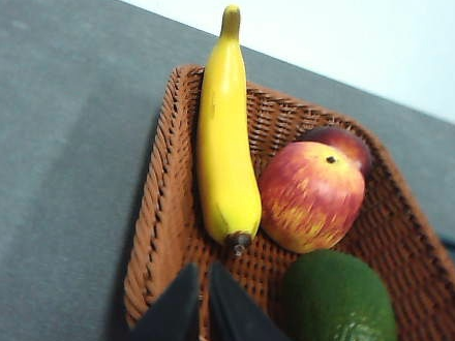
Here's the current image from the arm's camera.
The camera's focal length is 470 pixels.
[request] Grasp planning: width of the red-orange apple in m? Leave out the unit.
[reply] 0.075
[request] How far away does the dark green avocado sit from the point where this was shot in m? Leave out the unit.
[reply] 0.225
[request] Do you think the yellow banana or the brown wicker basket is closer to the camera?
[reply] brown wicker basket
[request] How far away does the red-orange apple sit from the point where this was shot in m? Leave out the unit.
[reply] 0.297
